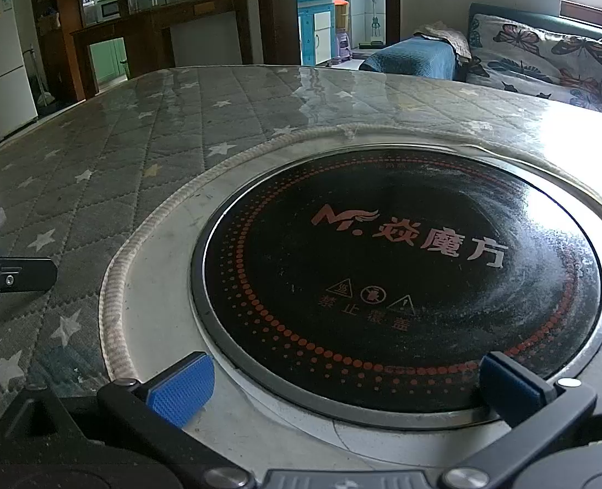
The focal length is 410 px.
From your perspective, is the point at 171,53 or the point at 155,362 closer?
the point at 155,362

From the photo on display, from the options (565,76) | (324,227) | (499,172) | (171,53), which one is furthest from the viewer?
(171,53)

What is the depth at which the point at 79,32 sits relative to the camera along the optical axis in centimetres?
201.6

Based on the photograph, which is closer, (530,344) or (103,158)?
(530,344)

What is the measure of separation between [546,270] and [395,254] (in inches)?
3.27

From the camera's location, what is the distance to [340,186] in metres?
0.274

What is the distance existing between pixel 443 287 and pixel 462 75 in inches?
59.41

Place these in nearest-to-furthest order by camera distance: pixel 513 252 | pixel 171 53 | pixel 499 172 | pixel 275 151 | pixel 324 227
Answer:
pixel 513 252 → pixel 324 227 → pixel 499 172 → pixel 275 151 → pixel 171 53

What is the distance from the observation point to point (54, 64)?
3.573m

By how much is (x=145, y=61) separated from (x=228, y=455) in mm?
3024

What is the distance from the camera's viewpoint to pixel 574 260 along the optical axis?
191 mm

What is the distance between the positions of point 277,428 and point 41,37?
5028 millimetres

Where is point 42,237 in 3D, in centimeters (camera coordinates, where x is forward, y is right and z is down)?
(25.9, -19.3, -0.7)

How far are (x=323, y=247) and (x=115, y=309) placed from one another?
11.6 centimetres

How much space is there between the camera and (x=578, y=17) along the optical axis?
139.7 cm

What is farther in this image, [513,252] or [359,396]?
[513,252]

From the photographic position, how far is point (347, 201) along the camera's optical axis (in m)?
0.258

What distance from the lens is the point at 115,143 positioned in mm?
393

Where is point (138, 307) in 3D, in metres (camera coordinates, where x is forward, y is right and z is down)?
(0.198, -0.084, 0.031)

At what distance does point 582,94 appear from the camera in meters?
1.232

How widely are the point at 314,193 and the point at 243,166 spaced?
0.249ft

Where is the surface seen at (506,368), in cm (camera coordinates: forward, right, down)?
(11.2, 6.3, 3.9)

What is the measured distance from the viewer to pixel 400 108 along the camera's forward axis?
15.25 inches
